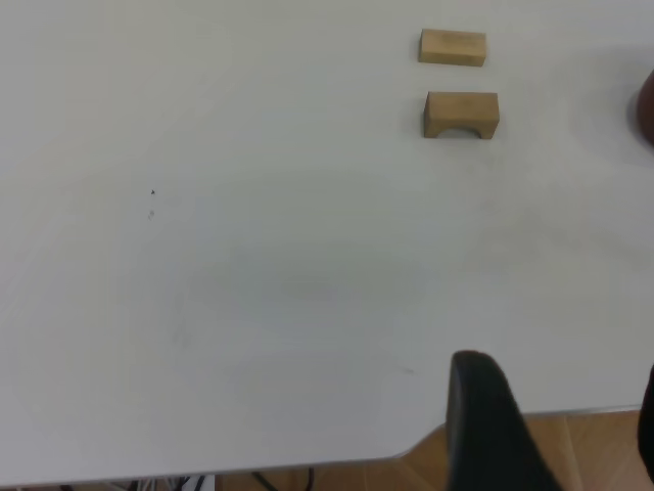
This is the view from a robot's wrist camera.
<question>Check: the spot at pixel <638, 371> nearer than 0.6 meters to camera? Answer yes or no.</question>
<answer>yes</answer>
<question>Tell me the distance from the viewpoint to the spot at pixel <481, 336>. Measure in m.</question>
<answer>0.483 meters</answer>
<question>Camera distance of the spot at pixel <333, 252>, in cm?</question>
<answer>51.1 centimeters</answer>
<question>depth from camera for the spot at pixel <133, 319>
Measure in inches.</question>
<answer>19.0 inches</answer>
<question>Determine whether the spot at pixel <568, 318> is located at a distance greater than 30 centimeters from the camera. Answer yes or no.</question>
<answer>yes</answer>
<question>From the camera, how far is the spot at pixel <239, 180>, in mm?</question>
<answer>538 millimeters</answer>
